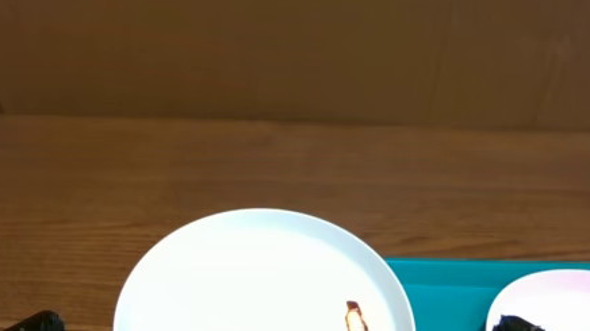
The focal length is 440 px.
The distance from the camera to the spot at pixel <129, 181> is 0.465 m.
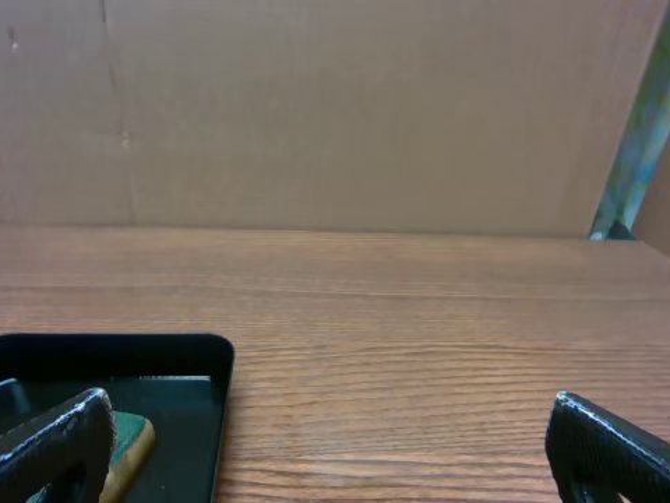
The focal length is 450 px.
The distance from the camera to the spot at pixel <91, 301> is 0.445 m.
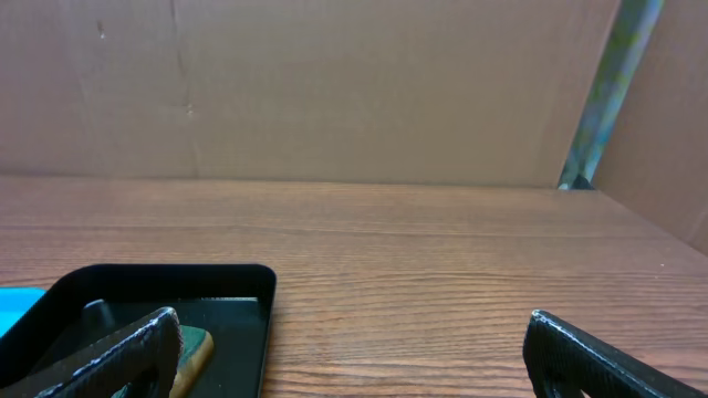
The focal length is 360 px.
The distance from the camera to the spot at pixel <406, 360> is 0.305 m.
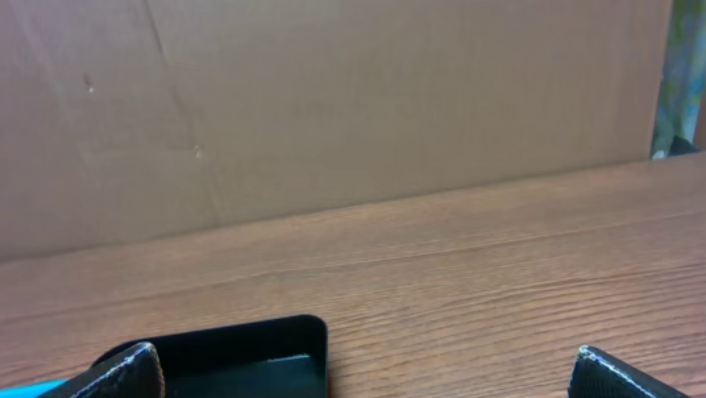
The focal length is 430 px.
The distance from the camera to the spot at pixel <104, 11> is 0.510 m.
